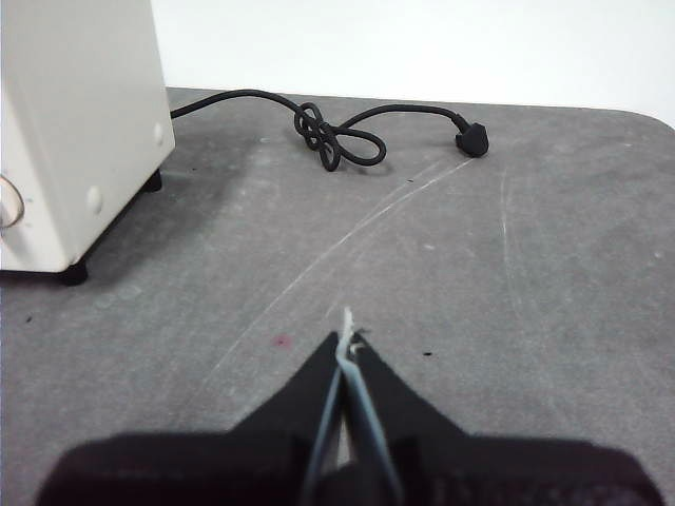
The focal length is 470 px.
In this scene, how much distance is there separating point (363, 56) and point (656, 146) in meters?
0.403

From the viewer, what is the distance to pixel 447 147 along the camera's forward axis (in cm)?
56.6

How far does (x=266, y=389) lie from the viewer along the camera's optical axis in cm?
25.8

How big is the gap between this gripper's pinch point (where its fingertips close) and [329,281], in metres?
0.207

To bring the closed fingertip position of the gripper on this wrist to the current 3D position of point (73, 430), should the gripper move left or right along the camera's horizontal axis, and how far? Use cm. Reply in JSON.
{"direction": "left", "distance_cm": 13.3}

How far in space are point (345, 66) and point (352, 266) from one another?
1.471 ft

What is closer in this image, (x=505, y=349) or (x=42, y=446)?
(x=42, y=446)

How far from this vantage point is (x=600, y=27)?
2.116 feet

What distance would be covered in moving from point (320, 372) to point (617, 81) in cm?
75.3

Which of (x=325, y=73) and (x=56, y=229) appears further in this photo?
(x=325, y=73)

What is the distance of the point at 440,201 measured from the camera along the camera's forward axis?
45.0cm

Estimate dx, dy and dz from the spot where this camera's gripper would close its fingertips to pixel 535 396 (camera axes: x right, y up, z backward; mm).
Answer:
(104, -54, -128)

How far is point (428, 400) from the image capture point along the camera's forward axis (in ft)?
0.842

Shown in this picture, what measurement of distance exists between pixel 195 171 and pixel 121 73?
15.5 centimetres

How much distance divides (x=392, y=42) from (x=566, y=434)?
588 millimetres

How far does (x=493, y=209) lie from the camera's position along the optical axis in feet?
1.447

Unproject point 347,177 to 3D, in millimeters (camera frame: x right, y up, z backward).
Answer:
(2, 76, -489)

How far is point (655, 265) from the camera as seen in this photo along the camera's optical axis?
0.372m

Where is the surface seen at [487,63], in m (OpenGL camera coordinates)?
(0.203, 0.269, -0.685)

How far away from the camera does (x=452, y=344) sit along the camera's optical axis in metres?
0.292

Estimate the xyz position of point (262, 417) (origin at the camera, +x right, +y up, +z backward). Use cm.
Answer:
(-1.5, -2.9, -8.3)

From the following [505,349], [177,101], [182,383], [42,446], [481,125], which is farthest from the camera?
[177,101]

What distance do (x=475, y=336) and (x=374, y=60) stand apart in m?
0.520

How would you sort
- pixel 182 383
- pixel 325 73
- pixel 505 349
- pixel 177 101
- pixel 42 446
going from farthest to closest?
pixel 325 73 > pixel 177 101 > pixel 505 349 > pixel 182 383 > pixel 42 446

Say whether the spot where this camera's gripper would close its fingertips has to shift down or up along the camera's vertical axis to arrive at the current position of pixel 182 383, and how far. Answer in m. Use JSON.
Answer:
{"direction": "down", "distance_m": 0.046}

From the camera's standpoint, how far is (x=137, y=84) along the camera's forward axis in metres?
0.364
